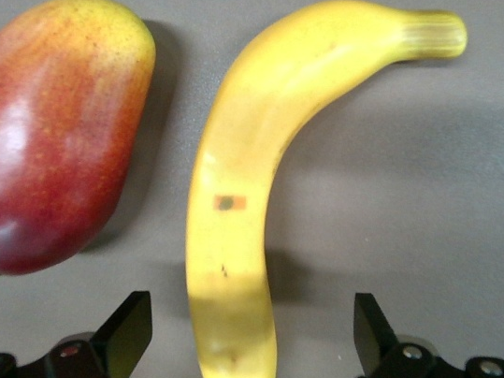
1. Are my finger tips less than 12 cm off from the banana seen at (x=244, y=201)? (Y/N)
Y
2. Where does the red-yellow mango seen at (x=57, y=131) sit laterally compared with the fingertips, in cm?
Left 6.5 cm
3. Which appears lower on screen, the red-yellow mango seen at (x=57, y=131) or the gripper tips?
The gripper tips
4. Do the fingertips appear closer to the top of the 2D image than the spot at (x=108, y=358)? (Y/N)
Y
